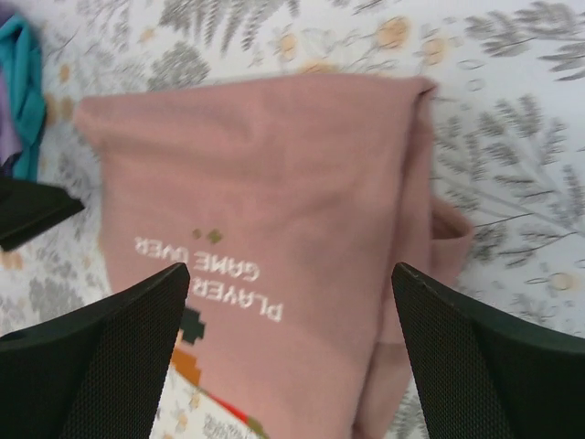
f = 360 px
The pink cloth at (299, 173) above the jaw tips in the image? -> Yes
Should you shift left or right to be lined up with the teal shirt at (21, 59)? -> Left
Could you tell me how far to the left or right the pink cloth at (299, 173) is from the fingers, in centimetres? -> Right by 0.5 cm
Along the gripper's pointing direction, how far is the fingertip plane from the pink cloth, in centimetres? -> 8.4 cm
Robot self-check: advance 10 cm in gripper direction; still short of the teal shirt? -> Yes
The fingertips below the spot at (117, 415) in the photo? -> No
